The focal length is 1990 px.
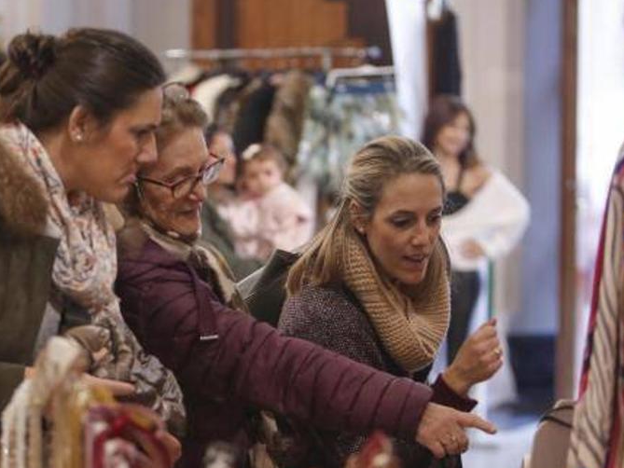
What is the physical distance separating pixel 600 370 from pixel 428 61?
7.37 metres

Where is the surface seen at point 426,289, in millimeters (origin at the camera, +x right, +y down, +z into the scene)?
(211, 102, 3664)

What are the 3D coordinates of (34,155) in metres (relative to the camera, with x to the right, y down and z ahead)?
(-0.44, -0.12, 3.11)

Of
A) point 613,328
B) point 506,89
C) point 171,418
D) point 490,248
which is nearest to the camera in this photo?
point 613,328

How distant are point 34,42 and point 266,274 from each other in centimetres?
89

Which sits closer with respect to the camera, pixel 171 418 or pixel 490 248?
pixel 171 418

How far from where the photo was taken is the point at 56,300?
3135 millimetres

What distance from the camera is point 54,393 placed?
229 cm

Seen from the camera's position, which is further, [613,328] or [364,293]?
[364,293]

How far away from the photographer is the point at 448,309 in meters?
3.66

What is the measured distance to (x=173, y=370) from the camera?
3366 millimetres

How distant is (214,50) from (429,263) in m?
7.06

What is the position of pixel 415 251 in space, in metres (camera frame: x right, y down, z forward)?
(0.18, 0.03, 3.54)

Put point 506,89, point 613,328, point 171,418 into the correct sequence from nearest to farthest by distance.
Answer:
point 613,328
point 171,418
point 506,89

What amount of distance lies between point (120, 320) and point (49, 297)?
0.14 meters

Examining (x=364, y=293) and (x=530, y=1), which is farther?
(x=530, y=1)

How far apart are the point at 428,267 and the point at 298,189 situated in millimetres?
5809

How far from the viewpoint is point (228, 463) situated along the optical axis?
7.49ft

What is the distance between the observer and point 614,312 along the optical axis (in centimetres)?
275

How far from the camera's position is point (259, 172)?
866cm

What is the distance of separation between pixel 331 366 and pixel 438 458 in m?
0.25

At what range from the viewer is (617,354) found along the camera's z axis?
2.76 meters

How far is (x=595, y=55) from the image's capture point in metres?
10.4
